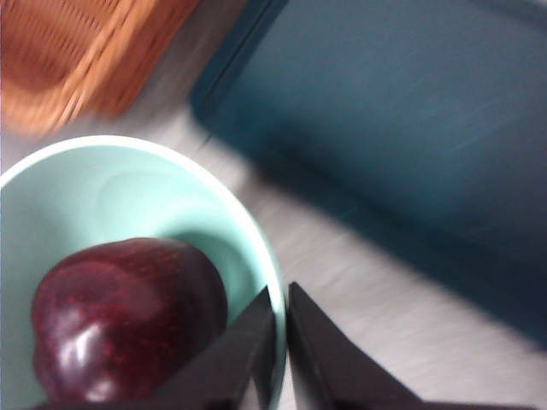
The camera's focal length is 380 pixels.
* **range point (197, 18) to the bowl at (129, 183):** 164 millimeters
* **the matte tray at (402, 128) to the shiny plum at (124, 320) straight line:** 173 millimeters
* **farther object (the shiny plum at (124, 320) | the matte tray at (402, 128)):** The matte tray
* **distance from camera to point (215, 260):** 166 millimeters
